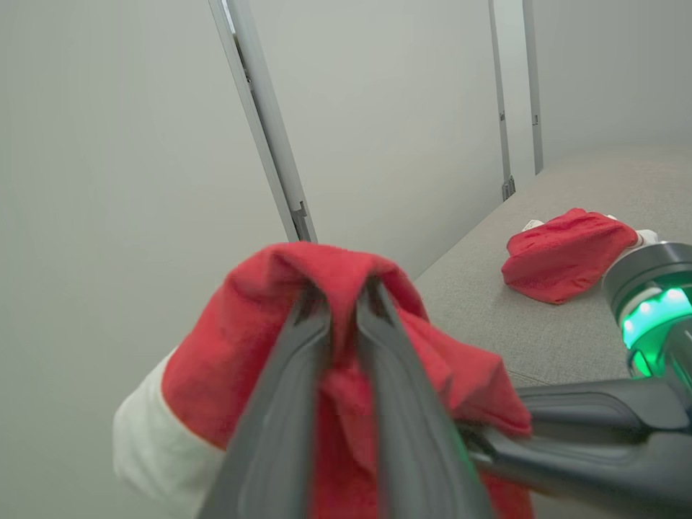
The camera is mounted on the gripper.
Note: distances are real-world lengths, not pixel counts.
What distance separates the spot at <430, 153> from the spot at <331, 171>?
Roughly 43.4 cm.
Range to the spot at <340, 230>?
85.7 cm, roughly.
Work out how far the spot at <331, 171> is from the camera's viewpoint.
I'd estimate 81.3 cm.
Are the camera and the spot at <255, 65> more than 160 cm apart? Reply YES or NO.
NO
